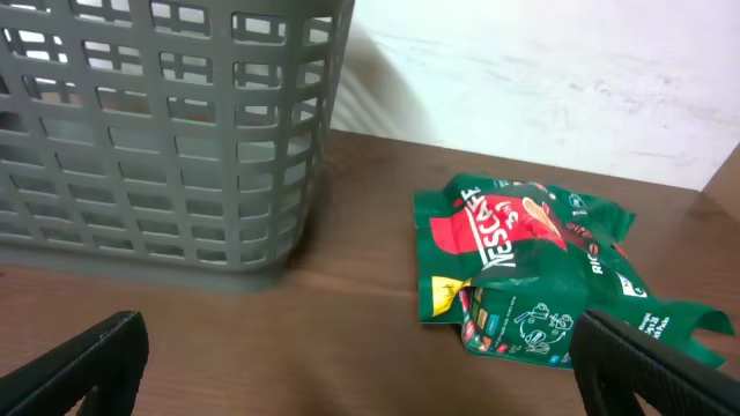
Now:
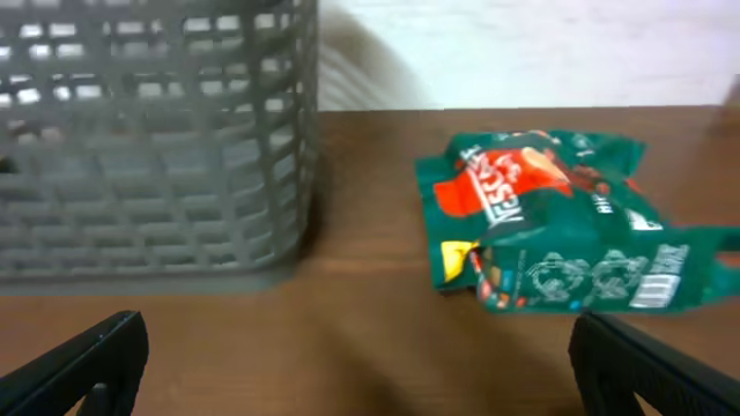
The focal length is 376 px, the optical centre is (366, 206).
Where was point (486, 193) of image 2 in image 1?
[481, 235]
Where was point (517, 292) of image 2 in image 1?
[500, 338]
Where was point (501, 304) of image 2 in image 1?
[482, 347]
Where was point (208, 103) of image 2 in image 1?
[238, 98]
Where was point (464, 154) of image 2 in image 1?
[464, 193]
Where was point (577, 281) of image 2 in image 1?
[560, 336]
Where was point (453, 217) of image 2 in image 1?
[446, 253]
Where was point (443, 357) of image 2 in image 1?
[418, 393]
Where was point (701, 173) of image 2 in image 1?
[680, 251]
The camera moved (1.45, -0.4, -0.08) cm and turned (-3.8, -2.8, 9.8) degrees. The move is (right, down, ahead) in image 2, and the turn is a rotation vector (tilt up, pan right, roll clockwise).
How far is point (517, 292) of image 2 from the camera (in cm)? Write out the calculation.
In image 1: (500, 338)
Lens distortion: small
Without the rotation = (500, 338) rotated by (3.8, 2.8, -9.8) degrees = (537, 287)
Shift in x = 537 - 517 = 20 px
Pixels from centre = 537 - 366 = 171 px
Depth = (focal length * move right - pixels from centre * move ahead) / shift = (376 * 1.45 - 171 * (-0.08)) / 20 = (545.2 - (-13.68)) / 20 = 558.88 / 20 = 27.9 cm
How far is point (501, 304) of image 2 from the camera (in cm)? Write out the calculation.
In image 1: (482, 347)
Lens distortion: small
Without the rotation = (482, 347) rotated by (3.8, 2.8, -9.8) degrees = (520, 298)
Shift in x = 520 - 501 = 19 px
Pixels from centre = 520 - 366 = 154 px
Depth = (focal length * move right - pixels from centre * move ahead) / shift = (376 * 1.45 - 154 * (-0.08)) / 19 = (545.2 - (-12.32)) / 19 = 557.52 / 19 = 29.3 cm
